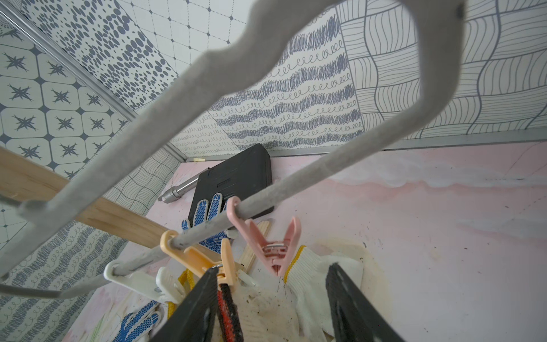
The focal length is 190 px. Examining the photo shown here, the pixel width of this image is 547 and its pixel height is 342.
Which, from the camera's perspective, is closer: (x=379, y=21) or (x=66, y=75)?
(x=379, y=21)

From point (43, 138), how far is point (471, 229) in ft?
3.408

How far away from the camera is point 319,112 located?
430mm

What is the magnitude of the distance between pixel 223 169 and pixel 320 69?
0.344 metres

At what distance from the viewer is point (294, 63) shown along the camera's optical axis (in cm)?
36.4

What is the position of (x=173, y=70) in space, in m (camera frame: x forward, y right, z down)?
(0.502, -0.256, -0.236)

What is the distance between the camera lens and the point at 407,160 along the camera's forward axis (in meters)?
0.363

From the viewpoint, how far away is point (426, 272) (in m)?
0.262

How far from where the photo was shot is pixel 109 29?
0.473 m

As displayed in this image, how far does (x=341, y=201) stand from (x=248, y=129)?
331 millimetres

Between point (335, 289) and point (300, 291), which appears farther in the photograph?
point (300, 291)

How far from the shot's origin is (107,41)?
511mm

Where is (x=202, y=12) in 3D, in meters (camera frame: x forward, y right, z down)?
(0.356, -0.127, -0.269)

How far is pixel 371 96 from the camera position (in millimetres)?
361

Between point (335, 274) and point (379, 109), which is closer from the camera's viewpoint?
point (335, 274)

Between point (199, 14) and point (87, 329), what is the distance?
0.826 meters

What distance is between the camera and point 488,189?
0.279 meters

